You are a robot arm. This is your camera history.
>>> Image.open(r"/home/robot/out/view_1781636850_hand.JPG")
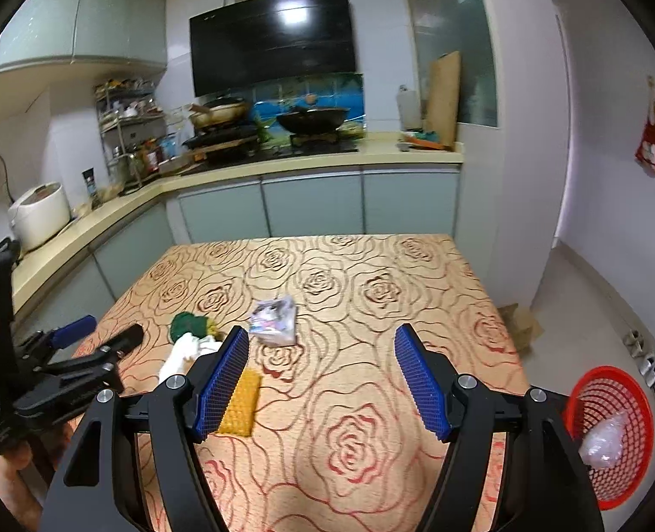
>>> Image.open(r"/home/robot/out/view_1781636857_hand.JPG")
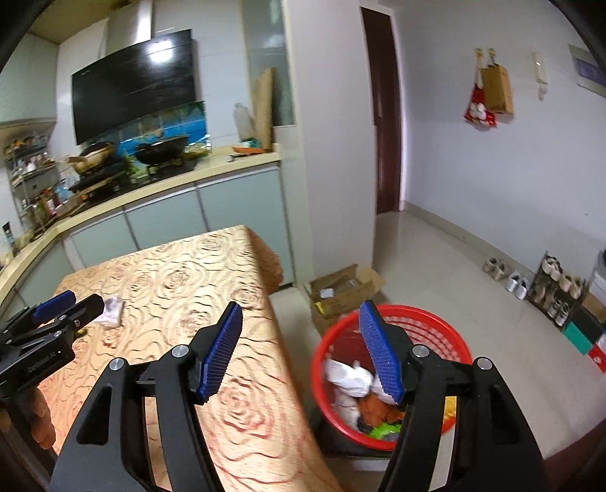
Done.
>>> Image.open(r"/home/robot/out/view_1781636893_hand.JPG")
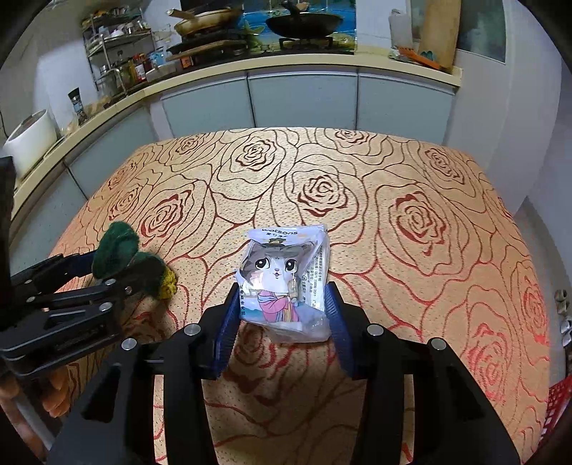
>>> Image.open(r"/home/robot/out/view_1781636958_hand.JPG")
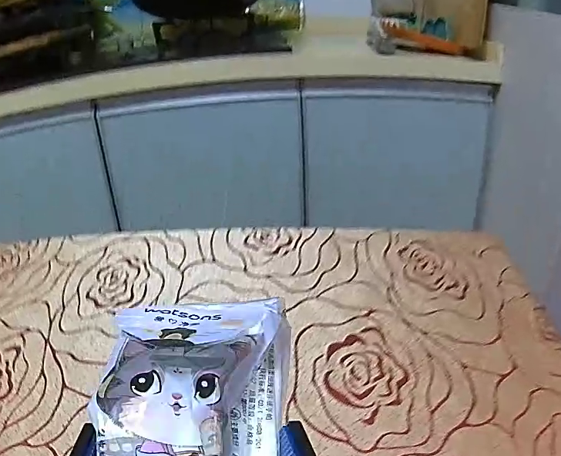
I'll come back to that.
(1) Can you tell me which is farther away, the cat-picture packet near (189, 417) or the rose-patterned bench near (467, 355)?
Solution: rose-patterned bench
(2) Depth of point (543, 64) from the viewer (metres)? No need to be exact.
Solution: 0.67
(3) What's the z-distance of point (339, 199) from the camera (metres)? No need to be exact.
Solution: 0.92
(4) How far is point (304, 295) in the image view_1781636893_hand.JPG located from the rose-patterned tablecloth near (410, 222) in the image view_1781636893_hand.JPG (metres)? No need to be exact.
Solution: 0.13
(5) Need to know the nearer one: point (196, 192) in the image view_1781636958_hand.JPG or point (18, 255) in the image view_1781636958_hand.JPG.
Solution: point (18, 255) in the image view_1781636958_hand.JPG
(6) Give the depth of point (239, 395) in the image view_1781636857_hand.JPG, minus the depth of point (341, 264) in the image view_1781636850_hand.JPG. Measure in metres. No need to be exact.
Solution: -0.24
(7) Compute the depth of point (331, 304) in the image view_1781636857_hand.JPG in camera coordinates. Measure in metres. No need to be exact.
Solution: 0.93
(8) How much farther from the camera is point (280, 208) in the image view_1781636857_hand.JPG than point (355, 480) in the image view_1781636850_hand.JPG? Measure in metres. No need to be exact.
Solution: 0.95
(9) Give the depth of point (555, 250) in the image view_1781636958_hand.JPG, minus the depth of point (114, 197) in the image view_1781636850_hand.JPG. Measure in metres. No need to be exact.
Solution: -0.16
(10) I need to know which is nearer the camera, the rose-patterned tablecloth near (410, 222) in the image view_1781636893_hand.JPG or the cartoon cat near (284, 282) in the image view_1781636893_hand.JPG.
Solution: cartoon cat
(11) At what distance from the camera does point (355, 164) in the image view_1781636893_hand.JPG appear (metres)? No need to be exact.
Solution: 0.24
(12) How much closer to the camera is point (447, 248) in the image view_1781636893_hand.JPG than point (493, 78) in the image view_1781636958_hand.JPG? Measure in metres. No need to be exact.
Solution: 0.66
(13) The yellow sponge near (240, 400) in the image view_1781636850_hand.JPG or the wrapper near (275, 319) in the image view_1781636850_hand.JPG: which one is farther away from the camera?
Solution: wrapper
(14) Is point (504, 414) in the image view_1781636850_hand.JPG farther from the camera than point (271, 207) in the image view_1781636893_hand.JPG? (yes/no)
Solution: No.
